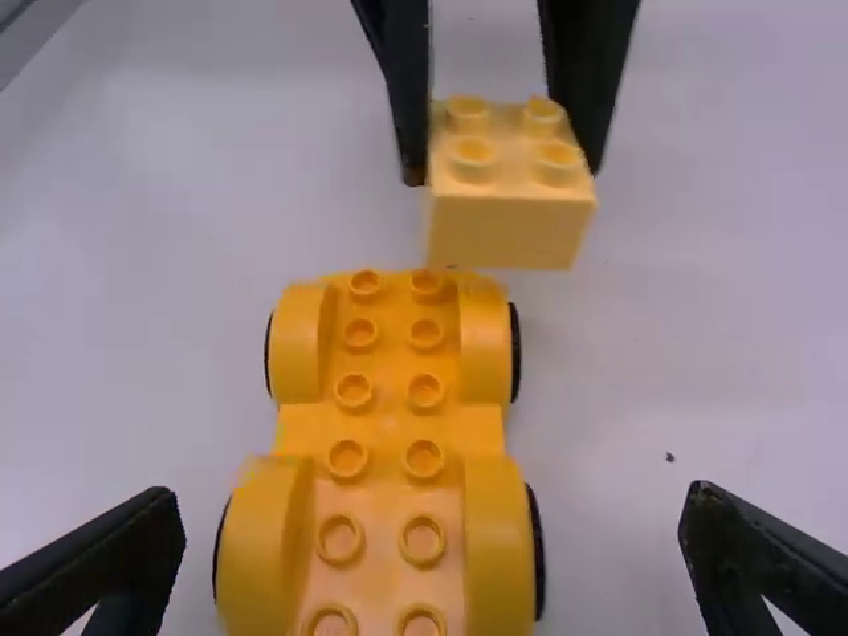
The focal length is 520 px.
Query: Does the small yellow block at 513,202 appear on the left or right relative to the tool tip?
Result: Right.
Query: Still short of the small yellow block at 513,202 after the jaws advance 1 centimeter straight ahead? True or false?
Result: True.
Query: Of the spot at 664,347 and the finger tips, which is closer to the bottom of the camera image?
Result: The finger tips.
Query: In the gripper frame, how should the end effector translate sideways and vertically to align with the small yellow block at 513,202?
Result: 0.015 m right, 0.051 m up.
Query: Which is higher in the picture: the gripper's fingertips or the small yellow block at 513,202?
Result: The small yellow block at 513,202.
